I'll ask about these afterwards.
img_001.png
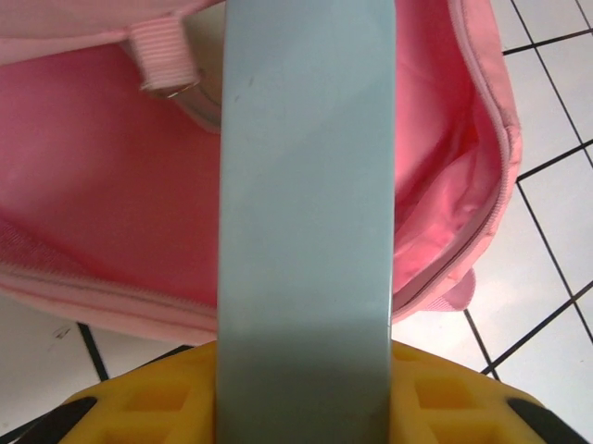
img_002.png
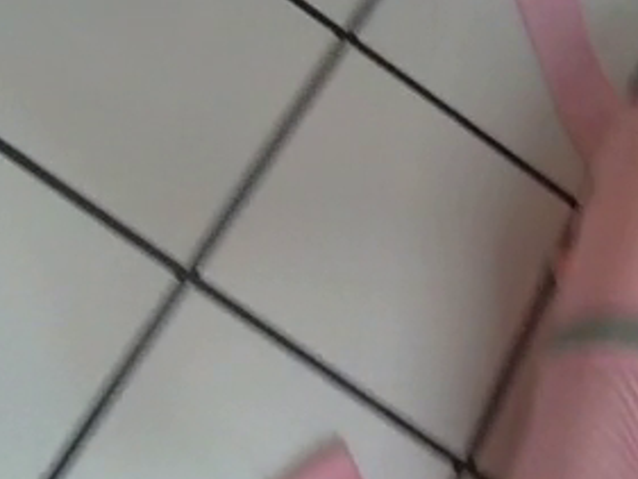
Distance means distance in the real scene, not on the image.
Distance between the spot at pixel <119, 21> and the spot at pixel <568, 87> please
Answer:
~160 mm
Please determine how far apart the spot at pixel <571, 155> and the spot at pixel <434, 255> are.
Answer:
~68 mm
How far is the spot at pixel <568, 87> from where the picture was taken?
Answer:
~325 mm
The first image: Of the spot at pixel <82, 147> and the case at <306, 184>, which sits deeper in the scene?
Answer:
the spot at pixel <82, 147>
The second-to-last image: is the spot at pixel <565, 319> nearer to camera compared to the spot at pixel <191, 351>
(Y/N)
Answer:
N
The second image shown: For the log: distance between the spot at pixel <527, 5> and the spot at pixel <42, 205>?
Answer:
~189 mm
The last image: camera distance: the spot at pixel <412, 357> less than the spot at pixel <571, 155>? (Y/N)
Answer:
Y
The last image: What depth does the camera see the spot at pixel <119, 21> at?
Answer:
~270 mm
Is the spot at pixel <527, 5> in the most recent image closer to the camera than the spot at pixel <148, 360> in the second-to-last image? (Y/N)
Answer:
N
